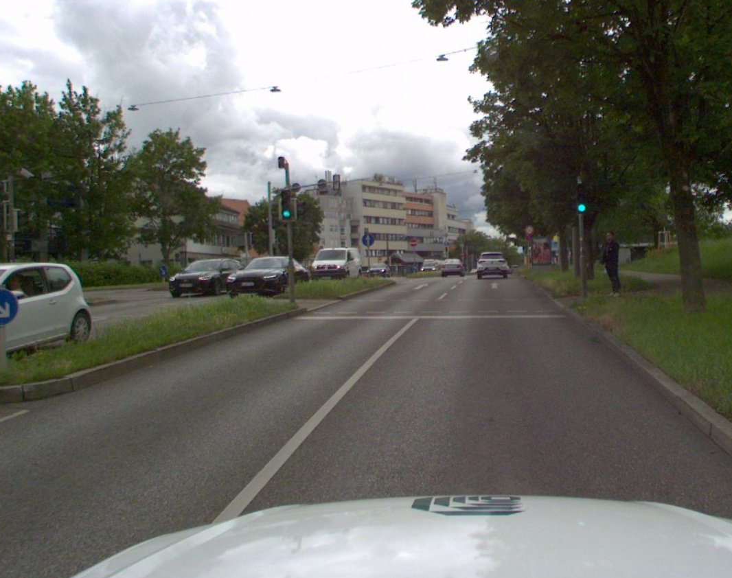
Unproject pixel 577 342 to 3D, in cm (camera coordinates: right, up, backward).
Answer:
(335, -83, -1009)

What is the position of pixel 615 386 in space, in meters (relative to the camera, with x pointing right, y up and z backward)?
(2.70, -1.03, -6.90)

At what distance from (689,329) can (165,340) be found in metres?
7.63

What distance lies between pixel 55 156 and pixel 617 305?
52.1m

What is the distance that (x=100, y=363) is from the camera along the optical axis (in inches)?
345

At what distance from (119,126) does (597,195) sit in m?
41.0

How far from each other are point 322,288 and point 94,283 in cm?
984

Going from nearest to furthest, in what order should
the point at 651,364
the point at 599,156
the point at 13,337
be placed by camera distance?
the point at 651,364
the point at 13,337
the point at 599,156

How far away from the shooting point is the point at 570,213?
2215cm

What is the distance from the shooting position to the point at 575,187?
22.3 m

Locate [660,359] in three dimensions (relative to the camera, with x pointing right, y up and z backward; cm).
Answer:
(338, -80, -725)

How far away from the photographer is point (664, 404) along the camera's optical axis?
597 cm

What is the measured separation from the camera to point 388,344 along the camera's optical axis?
1076cm

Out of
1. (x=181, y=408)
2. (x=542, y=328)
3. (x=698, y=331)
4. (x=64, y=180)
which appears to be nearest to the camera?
(x=181, y=408)

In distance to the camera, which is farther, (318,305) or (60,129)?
(60,129)

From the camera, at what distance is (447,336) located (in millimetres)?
11547

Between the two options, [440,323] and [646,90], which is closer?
[646,90]

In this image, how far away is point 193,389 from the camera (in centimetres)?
784

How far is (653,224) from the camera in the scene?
45538mm

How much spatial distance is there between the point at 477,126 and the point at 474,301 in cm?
664

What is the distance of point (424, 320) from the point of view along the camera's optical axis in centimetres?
1434

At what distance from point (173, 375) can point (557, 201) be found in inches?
711

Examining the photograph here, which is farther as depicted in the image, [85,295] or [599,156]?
[599,156]
